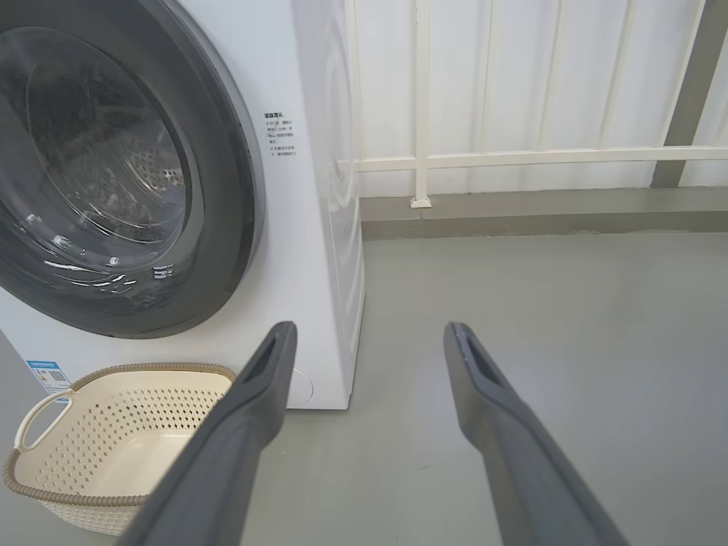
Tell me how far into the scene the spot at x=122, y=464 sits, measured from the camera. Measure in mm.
583 millimeters.
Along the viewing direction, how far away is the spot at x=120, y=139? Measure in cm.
43.3 centimeters.
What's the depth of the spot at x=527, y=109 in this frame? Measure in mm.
1151 millimeters.
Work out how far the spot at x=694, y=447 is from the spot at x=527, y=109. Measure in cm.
98.1 centimeters.
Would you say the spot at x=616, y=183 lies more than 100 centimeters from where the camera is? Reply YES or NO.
YES.
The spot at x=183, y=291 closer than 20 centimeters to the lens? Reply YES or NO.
NO.
